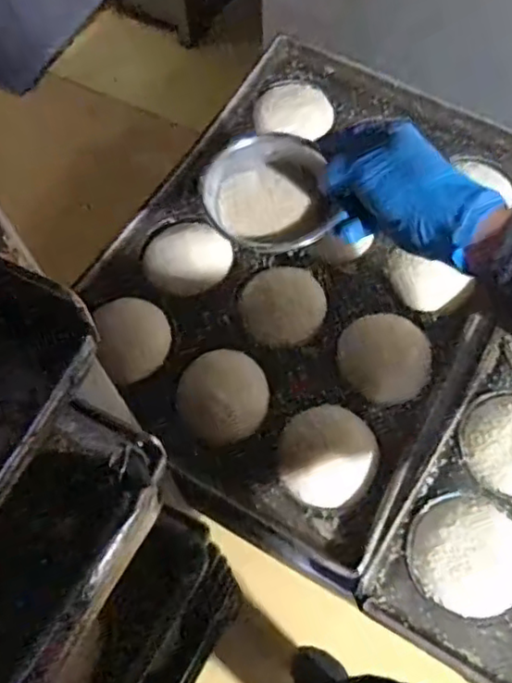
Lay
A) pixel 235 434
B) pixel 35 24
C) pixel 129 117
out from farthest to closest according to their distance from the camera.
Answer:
pixel 35 24, pixel 129 117, pixel 235 434

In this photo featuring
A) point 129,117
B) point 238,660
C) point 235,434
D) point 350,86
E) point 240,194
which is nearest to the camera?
point 240,194

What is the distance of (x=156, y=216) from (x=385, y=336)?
0.273 metres

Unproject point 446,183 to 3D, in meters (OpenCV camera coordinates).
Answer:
(0.127, -0.105, 0.407)

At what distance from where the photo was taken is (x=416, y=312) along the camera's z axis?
63.5cm

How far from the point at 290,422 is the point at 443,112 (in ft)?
1.403

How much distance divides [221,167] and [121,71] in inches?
69.94

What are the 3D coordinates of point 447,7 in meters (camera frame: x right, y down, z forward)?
(0.372, -0.648, 1.188)

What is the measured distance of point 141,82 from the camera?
81.84 inches

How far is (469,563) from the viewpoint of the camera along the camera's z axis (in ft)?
1.695

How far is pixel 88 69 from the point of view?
6.756 feet

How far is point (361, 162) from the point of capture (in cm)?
43.9

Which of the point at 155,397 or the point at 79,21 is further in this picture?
the point at 79,21

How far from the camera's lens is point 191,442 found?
58.1cm

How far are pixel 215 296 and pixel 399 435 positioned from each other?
23.1cm

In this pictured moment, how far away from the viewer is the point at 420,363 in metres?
0.608

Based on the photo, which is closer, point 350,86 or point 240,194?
point 240,194

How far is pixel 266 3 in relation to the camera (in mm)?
1350

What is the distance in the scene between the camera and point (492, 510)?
54.7 cm

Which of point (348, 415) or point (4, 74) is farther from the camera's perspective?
point (4, 74)

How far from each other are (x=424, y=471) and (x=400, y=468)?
2.4 cm

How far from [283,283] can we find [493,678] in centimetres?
40.2

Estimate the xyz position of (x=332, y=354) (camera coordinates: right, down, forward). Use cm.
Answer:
(7.8, 1.4, 62.0)
